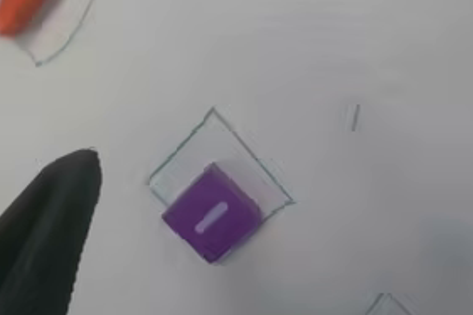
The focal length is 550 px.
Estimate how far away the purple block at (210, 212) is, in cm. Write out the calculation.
Real size ≈ 3.1 cm
Opposite edges: (186, 188), (240, 242)
Apparent size = √((240 − 186)² + (242 − 188)²) = 76 px
Depth = focal length × real size ÷ apparent size = 550 × 3.1 ÷ 76 = 22.4 cm
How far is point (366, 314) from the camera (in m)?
0.25
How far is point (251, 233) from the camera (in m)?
0.24
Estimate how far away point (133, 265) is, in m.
0.25
